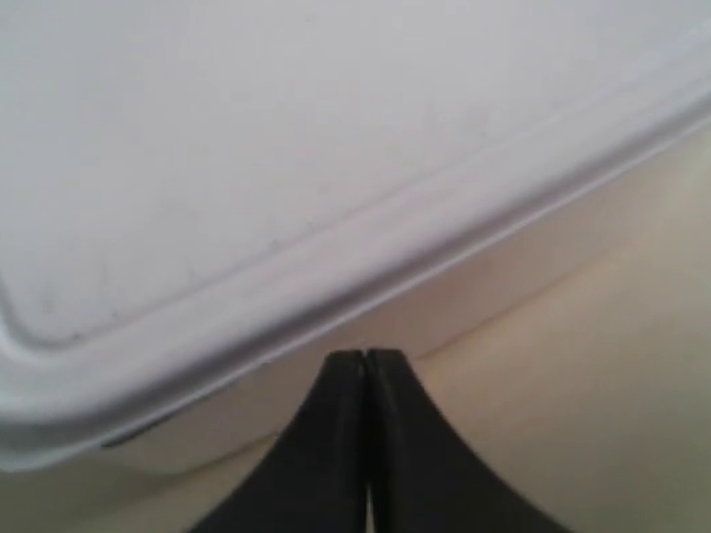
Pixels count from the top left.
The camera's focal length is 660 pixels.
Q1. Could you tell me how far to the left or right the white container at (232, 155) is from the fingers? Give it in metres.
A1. 0.025 metres to the left

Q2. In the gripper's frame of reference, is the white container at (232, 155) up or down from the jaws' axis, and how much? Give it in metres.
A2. 0.041 metres up

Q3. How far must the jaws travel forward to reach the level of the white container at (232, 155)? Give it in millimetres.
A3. 17 millimetres

